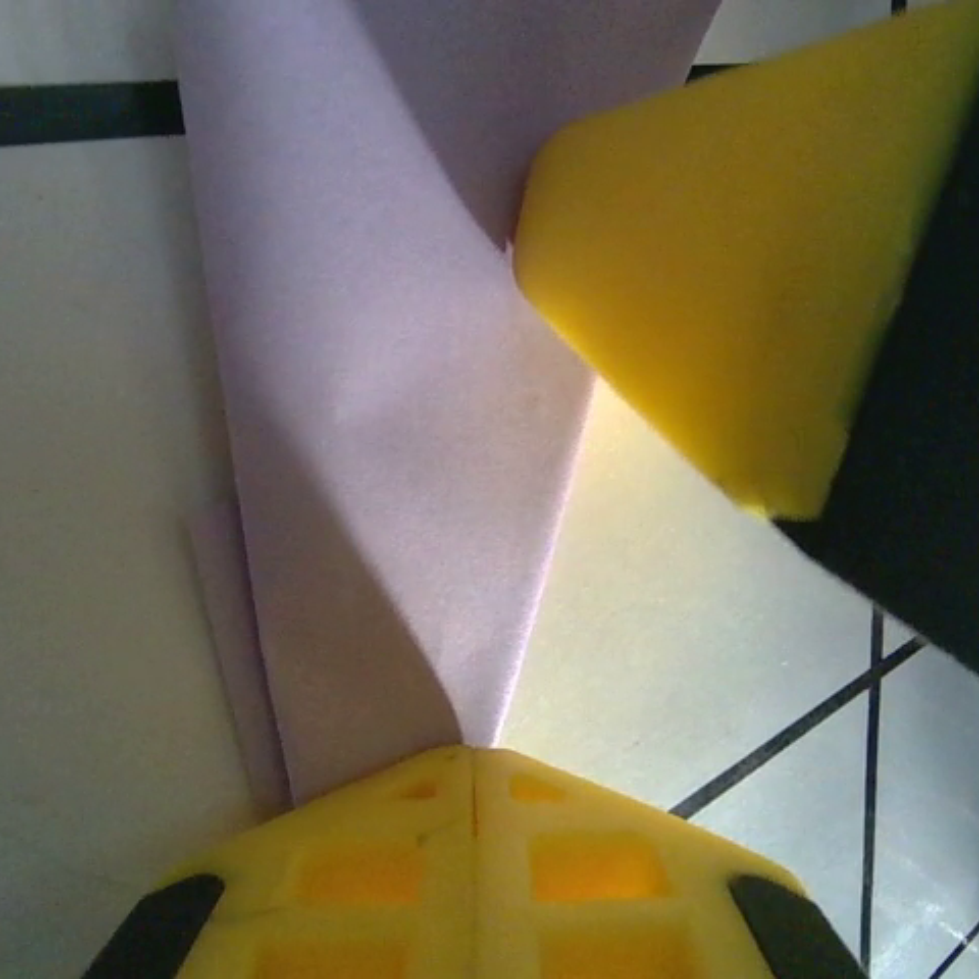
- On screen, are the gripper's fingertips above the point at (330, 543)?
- No.
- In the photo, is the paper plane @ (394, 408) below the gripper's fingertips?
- No.
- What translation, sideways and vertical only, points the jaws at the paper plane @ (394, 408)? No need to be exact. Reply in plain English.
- Translate 0 inches left and 2 inches up.
